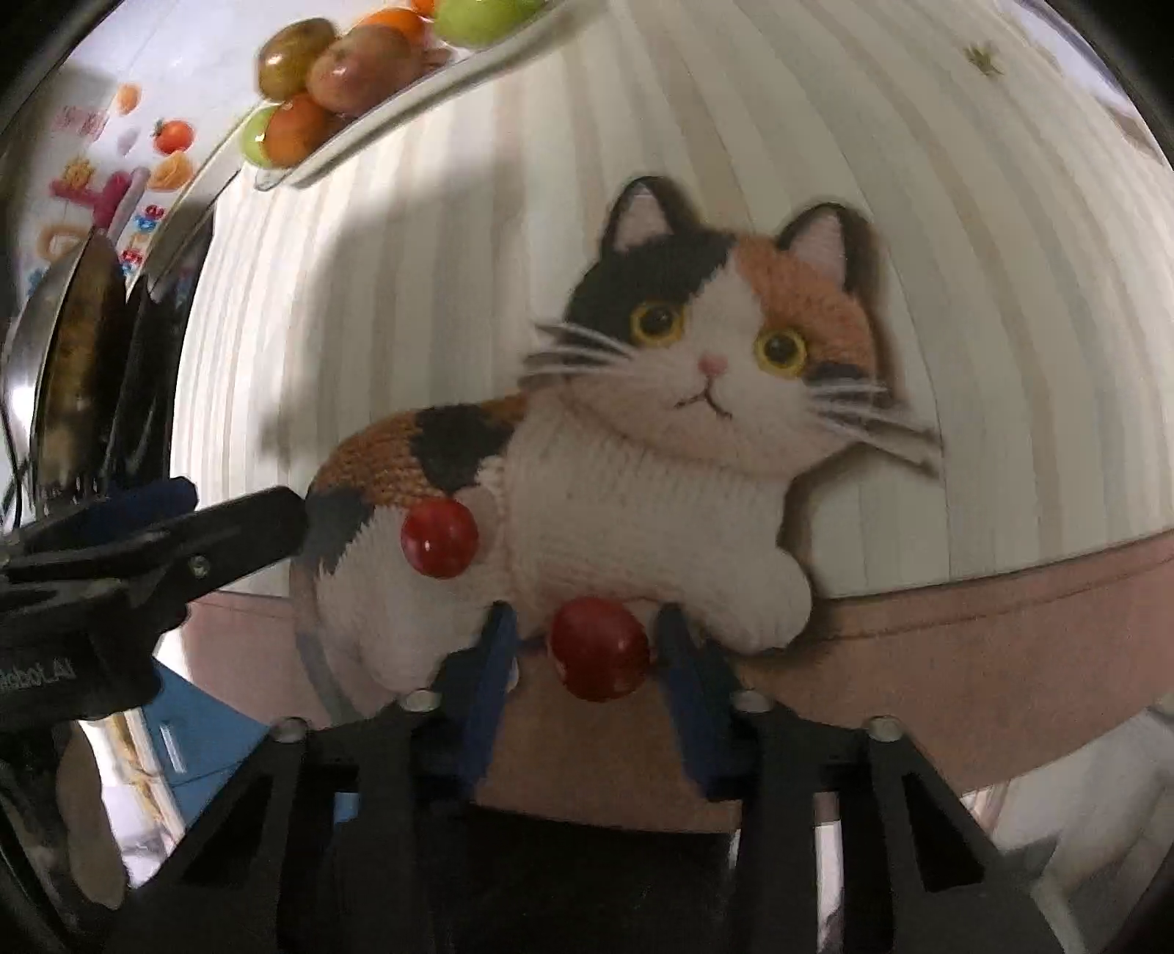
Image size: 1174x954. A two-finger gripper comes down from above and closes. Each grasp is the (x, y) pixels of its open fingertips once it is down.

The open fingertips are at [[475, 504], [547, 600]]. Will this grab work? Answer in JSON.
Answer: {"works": false, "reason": "finger_hits_object"}

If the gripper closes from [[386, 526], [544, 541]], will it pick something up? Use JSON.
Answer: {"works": true}

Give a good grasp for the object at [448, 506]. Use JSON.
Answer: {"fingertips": [[451, 467], [461, 605]]}

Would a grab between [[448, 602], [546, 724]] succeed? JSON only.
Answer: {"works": false, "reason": "misses"}

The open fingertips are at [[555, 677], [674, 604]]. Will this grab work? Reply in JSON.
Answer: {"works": true}

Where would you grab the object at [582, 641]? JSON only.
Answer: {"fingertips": [[550, 575], [666, 704]]}

